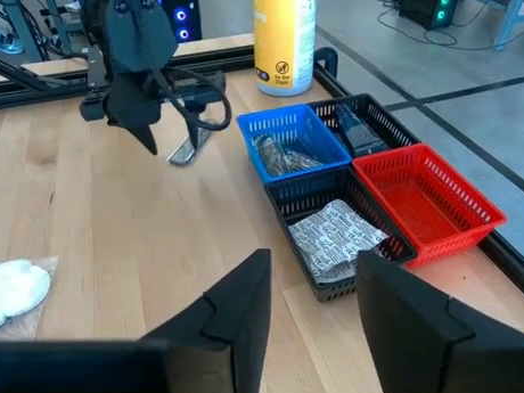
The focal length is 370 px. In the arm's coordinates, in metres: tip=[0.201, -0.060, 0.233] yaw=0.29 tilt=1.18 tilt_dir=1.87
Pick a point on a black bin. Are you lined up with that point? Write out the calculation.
Black bin: at (296, 197)
Going straight down, the gripper lands: below the image
Offset right in the image ≈ 0.005 m
Offset up in the image ≈ 0.274 m
Image right, in the arm's axes = (cos(yaw), sin(yaw)) = (cos(0.29), sin(0.29)) = (0.958, 0.286)
Image up, in the arm's axes = (-sin(yaw), cos(yaw)) = (-0.286, 0.958)
Move = offset right * image right + offset up * image up = 0.005 * (0.958, 0.286) + 0.274 * (-0.286, 0.958) = (-0.074, 0.264) m
New position = tip + move = (0.201, -0.060) + (-0.074, 0.264) = (0.127, 0.204) m
Distance to move = sqrt((-0.074)^2 + 0.264^2) = 0.274 m
Lined up (within 0.02 m)? 0.274 >= 0.02, so no
